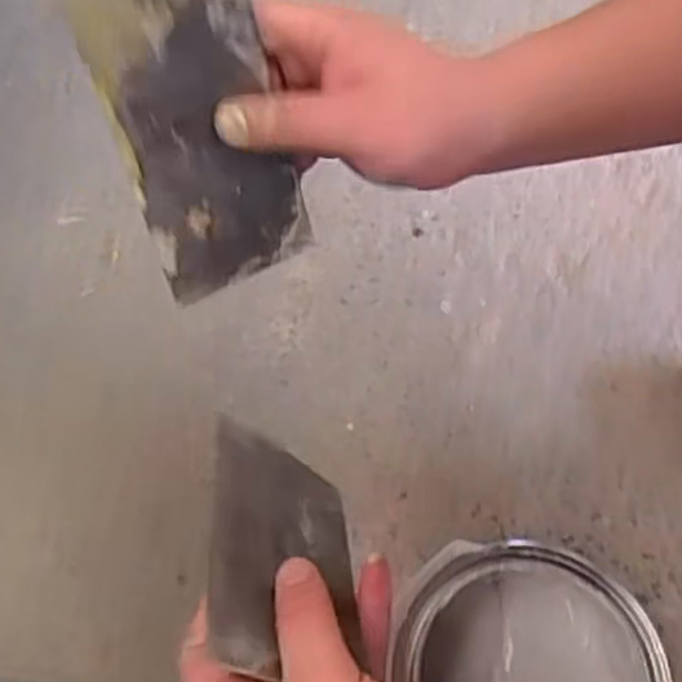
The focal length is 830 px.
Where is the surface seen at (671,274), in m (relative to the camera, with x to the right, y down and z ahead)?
(0.302, -0.061, 0.758)

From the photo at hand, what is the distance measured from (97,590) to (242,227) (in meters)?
0.366

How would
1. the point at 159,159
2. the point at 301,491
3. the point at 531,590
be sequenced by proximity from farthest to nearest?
the point at 531,590 → the point at 301,491 → the point at 159,159

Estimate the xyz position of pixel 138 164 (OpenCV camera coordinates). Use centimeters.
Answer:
(-8.5, -7.4, 35.1)

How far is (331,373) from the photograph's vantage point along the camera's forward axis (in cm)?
71.5

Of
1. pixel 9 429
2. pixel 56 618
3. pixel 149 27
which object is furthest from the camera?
pixel 9 429

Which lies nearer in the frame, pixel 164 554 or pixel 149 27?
pixel 149 27

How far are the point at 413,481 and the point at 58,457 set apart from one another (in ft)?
0.945

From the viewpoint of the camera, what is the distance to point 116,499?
0.663 meters

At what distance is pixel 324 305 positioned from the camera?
0.738m

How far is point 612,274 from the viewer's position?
0.760 m

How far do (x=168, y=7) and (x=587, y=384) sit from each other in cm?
50.5

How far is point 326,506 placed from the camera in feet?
1.337

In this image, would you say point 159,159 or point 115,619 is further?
point 115,619

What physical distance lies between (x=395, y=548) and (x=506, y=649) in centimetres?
12.6

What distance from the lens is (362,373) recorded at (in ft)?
2.355

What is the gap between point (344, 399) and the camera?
0.707m

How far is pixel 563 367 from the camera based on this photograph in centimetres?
71.8

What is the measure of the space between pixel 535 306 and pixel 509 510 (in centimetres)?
18.8

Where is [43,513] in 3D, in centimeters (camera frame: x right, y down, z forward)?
(-23.2, 13.4, 65.9)

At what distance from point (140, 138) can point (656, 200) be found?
1.918ft

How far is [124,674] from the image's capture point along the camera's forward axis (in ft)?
1.996

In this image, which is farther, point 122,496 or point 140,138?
point 122,496
